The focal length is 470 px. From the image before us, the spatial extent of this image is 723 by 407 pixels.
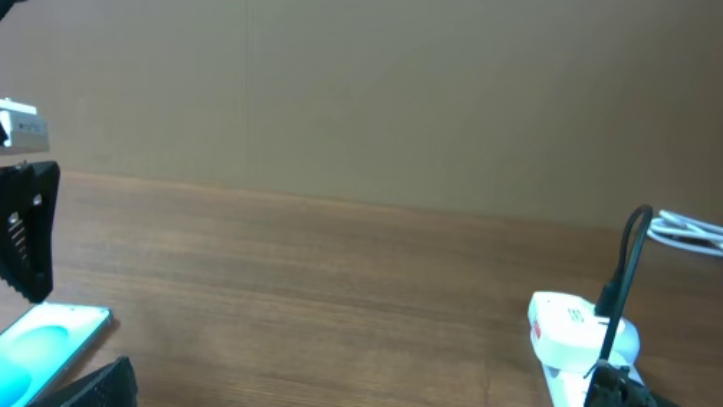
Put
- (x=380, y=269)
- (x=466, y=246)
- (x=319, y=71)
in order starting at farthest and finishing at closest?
(x=319, y=71) > (x=466, y=246) > (x=380, y=269)

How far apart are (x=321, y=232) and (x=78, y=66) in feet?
1.298

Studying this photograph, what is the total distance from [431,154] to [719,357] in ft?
1.191

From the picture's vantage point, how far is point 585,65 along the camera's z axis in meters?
0.543

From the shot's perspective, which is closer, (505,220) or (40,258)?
(40,258)

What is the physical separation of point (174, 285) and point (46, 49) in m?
0.405

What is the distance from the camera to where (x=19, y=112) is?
0.301 metres

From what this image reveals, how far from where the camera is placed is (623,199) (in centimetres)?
60.3

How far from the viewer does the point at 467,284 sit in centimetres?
47.5

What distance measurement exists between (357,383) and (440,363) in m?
0.071

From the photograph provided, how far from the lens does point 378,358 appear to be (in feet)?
1.202

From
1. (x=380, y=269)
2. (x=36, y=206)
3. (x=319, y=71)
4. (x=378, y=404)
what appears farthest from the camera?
(x=319, y=71)

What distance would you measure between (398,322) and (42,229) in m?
0.274

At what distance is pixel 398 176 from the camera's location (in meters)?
0.626

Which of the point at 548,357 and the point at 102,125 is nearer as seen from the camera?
the point at 548,357

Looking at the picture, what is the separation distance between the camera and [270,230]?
21.62 inches

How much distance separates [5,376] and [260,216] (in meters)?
0.313

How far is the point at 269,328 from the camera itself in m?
0.391

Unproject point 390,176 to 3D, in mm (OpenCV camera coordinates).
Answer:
(39, -36, 627)

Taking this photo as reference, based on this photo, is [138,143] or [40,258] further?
[138,143]

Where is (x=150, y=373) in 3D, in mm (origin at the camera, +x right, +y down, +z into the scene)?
(-154, 124, 336)

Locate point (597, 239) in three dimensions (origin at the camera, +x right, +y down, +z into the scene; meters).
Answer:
(0.299, 0.046, 0.588)

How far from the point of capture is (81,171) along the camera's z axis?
0.679 metres
